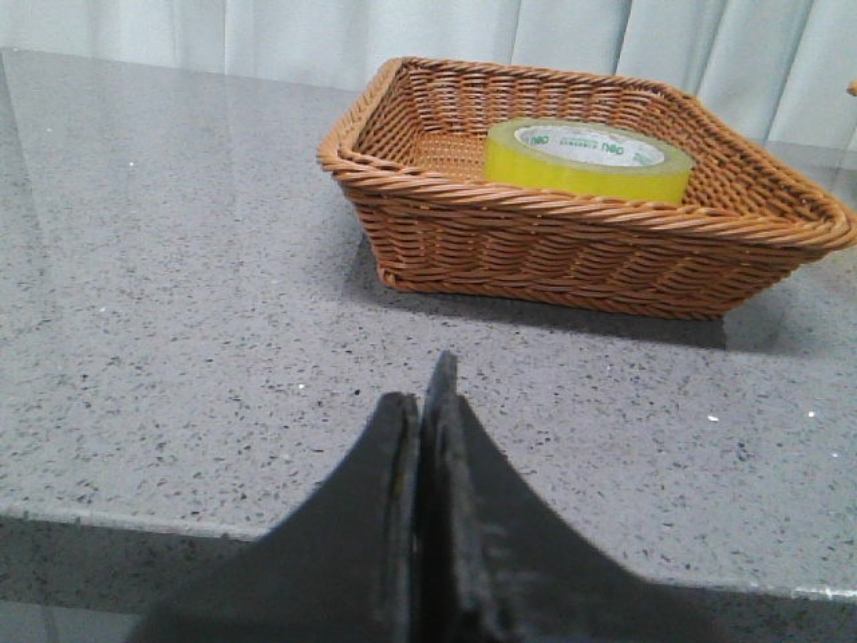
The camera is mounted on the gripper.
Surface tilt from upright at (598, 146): 13 deg
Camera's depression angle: 30 deg
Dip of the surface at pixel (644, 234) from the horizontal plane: 55 deg
